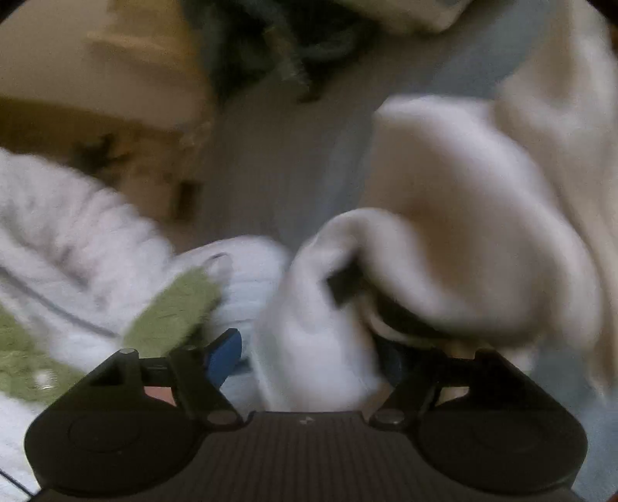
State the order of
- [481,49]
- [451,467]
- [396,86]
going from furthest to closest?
[396,86] > [481,49] > [451,467]

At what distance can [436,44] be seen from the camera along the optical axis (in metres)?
0.237

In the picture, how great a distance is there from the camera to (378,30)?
0.298 metres

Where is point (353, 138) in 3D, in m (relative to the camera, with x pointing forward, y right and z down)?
(0.334, 0.057, -0.155)

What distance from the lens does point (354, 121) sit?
0.336m

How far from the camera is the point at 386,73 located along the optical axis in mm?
297

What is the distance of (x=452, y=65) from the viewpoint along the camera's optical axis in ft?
0.724

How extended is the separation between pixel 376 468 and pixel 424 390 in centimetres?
3.3

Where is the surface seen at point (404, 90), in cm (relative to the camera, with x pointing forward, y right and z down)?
(27.3, 11.1, -19.6)

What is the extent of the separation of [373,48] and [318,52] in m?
0.080

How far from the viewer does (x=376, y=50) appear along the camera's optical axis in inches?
12.42

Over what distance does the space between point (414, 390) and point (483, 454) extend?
0.096 ft

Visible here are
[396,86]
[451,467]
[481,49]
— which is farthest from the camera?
[396,86]

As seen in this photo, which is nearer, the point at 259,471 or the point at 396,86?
the point at 259,471

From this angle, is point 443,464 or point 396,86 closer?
point 443,464

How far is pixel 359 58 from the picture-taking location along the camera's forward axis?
34.2cm

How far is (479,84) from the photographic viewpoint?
0.197 meters

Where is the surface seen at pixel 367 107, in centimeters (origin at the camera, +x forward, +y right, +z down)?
(32.0, 7.5, -19.5)

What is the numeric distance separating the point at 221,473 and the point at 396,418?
0.136ft

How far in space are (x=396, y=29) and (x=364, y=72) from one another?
0.269 ft

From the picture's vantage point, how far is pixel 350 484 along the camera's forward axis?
40mm

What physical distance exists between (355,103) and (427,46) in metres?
0.128
